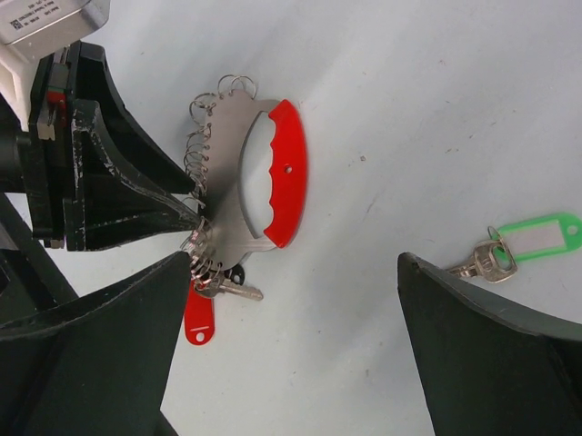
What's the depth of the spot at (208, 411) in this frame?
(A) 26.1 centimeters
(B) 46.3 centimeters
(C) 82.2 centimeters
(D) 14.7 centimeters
A
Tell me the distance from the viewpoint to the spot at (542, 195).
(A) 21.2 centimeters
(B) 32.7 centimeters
A
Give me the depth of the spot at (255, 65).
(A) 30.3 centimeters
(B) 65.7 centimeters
A
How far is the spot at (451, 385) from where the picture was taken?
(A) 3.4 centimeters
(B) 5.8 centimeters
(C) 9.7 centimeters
C
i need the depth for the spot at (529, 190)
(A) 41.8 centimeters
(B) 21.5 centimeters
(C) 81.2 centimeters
B
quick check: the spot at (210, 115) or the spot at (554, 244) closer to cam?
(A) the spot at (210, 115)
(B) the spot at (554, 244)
B
